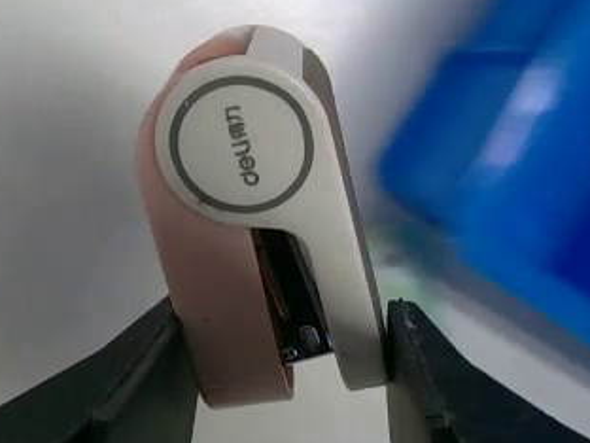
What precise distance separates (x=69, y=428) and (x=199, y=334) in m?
0.05

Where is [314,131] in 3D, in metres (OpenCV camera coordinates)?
(0.003, -0.013, 0.112)

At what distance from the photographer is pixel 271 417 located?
0.954 feet

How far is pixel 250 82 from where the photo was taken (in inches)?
4.26

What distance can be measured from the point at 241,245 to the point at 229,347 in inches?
0.80

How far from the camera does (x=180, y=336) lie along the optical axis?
0.13 m

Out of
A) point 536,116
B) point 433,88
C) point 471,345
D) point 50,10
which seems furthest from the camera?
point 471,345

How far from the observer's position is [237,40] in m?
0.12

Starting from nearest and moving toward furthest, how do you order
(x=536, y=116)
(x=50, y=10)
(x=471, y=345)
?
(x=536, y=116) < (x=50, y=10) < (x=471, y=345)

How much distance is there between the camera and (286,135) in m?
0.11

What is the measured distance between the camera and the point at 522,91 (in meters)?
0.19

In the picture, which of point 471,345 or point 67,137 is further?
point 471,345

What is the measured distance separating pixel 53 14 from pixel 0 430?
0.594 ft

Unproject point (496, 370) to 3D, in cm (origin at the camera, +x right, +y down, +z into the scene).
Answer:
(8.5, 6.2, 30.9)

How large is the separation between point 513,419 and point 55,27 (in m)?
0.20

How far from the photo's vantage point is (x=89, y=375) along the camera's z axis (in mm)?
101

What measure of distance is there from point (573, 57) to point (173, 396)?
132 mm

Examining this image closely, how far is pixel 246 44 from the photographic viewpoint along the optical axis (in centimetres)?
11.4

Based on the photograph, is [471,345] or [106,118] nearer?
[106,118]

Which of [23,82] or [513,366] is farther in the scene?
[513,366]

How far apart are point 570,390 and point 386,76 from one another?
0.538 feet

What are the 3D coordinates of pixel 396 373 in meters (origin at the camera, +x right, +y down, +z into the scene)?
(0.017, 0.025, 0.123)

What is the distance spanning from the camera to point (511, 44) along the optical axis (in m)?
0.21
